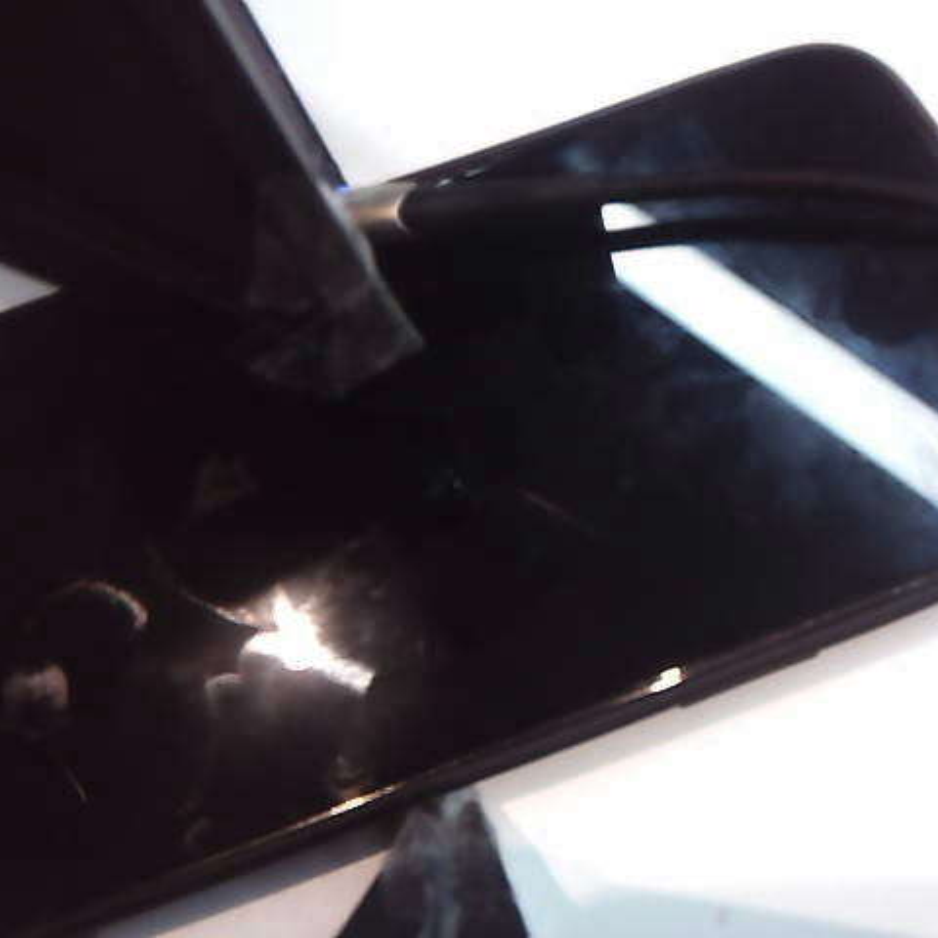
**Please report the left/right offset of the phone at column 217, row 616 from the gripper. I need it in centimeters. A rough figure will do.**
3 centimeters left or so.

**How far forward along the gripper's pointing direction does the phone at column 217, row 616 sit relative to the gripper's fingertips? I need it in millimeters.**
Still 16 millimeters.

